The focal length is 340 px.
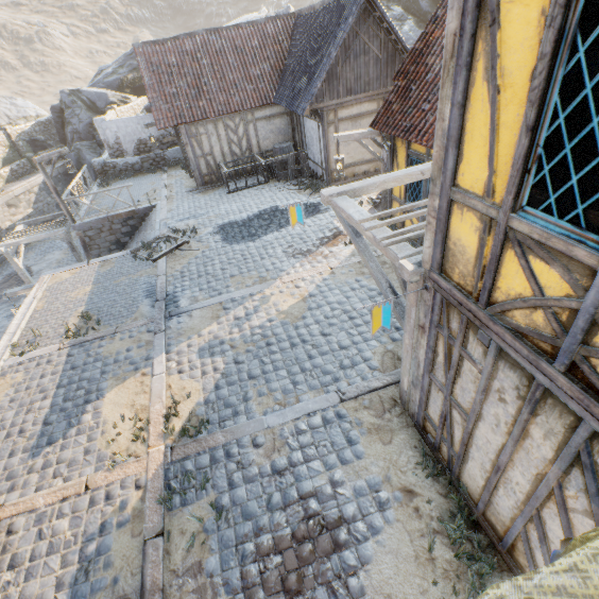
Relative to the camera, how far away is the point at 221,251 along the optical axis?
11.3 metres

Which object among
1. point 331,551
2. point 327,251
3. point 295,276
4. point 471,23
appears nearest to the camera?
point 471,23

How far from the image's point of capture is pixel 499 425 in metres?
3.56

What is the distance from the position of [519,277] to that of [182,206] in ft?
48.8

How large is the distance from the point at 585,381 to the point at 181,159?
22675 mm

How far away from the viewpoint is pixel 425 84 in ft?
27.2

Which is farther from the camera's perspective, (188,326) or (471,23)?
(188,326)

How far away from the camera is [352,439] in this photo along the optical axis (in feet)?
18.4

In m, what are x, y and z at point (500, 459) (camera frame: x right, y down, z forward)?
(2.09, 1.68, 3.65)

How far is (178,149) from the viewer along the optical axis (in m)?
20.5

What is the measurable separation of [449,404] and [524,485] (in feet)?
3.59

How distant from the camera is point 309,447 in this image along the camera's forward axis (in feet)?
18.3

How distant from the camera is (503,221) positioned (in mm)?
2664

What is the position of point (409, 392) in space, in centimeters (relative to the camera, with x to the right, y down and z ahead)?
(176, 151, 558)

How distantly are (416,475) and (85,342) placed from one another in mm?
8131

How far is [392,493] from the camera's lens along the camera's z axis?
4.91m

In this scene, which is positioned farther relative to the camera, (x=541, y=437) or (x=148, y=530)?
(x=148, y=530)

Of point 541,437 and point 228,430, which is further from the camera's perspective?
point 228,430

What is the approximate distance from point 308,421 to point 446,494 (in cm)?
230

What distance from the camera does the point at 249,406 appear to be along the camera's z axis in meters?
6.35

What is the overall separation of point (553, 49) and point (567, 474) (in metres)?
3.08

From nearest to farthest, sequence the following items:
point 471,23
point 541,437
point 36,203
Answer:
1. point 471,23
2. point 541,437
3. point 36,203

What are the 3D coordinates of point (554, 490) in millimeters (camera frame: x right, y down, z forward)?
(2196, 1650, 3040)
